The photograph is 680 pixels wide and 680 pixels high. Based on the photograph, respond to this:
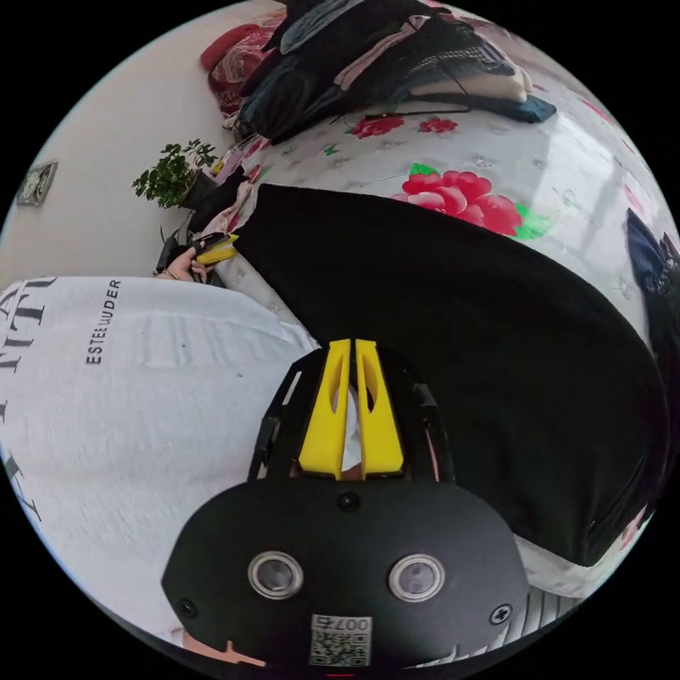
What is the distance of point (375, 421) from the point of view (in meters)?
0.072

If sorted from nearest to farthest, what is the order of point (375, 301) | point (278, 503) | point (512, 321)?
point (278, 503), point (512, 321), point (375, 301)

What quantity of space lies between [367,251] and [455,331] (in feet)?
0.566

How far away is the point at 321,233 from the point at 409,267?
0.593ft

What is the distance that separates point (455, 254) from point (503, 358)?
0.471ft

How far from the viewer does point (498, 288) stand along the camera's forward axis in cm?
19.0

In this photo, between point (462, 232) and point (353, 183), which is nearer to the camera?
point (462, 232)

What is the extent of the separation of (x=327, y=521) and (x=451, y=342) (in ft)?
0.753

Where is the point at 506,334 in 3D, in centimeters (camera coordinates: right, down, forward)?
(19.5, -1.3, 18.6)

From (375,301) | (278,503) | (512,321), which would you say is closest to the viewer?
(278,503)

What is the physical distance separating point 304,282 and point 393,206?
0.197m

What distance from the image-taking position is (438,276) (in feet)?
0.744

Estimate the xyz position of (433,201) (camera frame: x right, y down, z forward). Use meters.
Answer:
(0.140, -0.219, 0.235)

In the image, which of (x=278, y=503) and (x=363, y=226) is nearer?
(x=278, y=503)

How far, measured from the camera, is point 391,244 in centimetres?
26.1

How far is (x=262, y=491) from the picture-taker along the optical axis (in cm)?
4.5

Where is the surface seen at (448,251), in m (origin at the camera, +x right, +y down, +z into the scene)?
(0.141, -0.123, 0.220)

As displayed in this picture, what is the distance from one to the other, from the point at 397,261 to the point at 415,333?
0.104 meters

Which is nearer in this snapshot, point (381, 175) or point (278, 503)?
point (278, 503)

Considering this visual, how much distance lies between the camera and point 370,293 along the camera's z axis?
0.271m

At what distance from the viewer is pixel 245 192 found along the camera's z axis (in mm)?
510

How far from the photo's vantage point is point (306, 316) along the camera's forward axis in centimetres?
31.9

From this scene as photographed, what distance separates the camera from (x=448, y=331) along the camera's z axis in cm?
21.9
